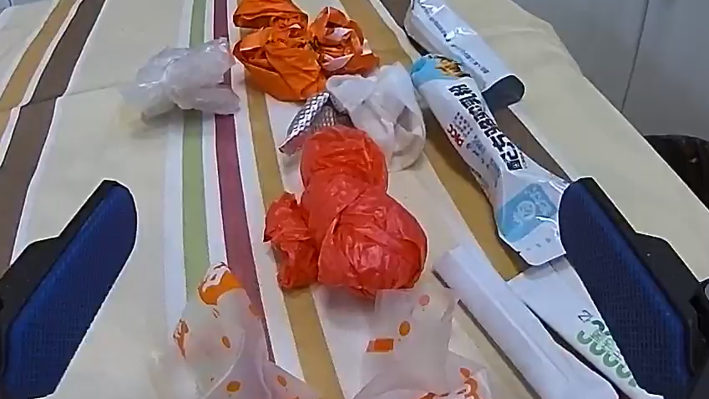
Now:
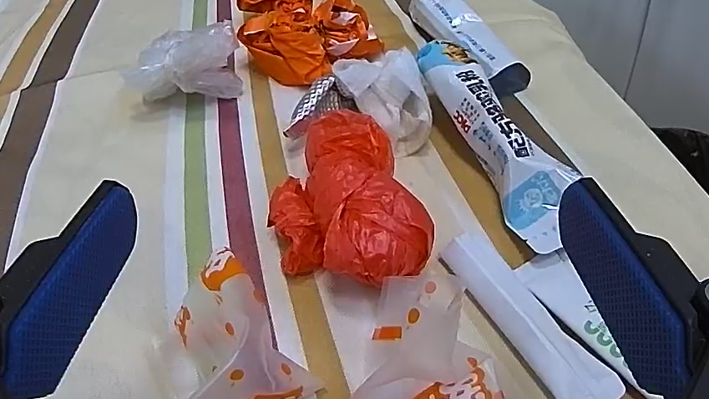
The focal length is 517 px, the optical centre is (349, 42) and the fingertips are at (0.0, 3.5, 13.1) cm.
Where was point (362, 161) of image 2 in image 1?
[356, 176]
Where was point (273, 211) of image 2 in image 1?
[269, 226]
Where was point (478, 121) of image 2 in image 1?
[471, 135]
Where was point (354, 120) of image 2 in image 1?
[348, 135]
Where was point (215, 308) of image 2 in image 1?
[212, 321]
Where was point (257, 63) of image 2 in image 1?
[253, 79]
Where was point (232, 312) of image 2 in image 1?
[229, 325]
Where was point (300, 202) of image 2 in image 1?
[295, 216]
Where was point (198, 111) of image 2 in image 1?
[196, 127]
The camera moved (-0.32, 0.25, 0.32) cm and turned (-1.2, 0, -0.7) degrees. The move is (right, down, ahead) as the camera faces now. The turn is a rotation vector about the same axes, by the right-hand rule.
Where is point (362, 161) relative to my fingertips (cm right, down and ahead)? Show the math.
Match in image 1: (356, 176)
Lens distortion: small
Without the rotation = (356, 176) rotated by (1.2, 0, 0.7) degrees = (354, 165)
Disparity in x = 354 - 362 = -8 px, too small to triangulate
Depth: about 19.6 cm
Right of the camera = (x - centre x) * depth / focal length = (362 - 349) * 19.6 / 517 = 0.5 cm
Down from the camera = (y - centre y) * depth / focal length = (161 - 42) * 19.6 / 517 = 4.5 cm
Offset = (right, down, depth) - fingertips = (0.5, 4.5, 19.6) - (0.0, 3.5, 13.1) = (0.5, 1.0, 6.5) cm
If I closed now, would that point be between the fingertips? no
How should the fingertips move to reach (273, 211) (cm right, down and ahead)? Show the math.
Match in image 1: (269, 226)
Lens distortion: small
Without the rotation = (269, 226) rotated by (1.2, 0, 0.7) degrees = (267, 213)
Disparity in x = 267 - 273 = -6 px, too small to triangulate
Depth: about 19.9 cm
Right of the camera: about -3.1 cm
Down from the camera: about 6.8 cm
Offset = (right, down, depth) - fingertips = (-3.1, 6.8, 19.9) - (0.0, 3.5, 13.1) = (-3.1, 3.3, 6.8) cm
If I closed now, would that point be between the fingertips? no
